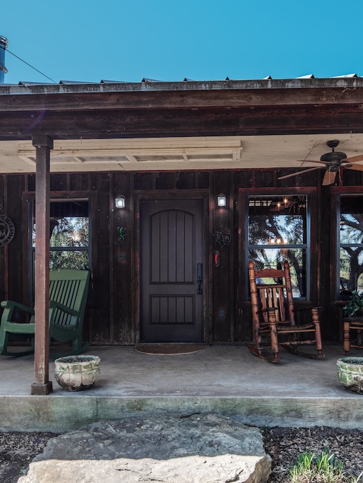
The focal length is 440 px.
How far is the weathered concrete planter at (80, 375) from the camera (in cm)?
332.2
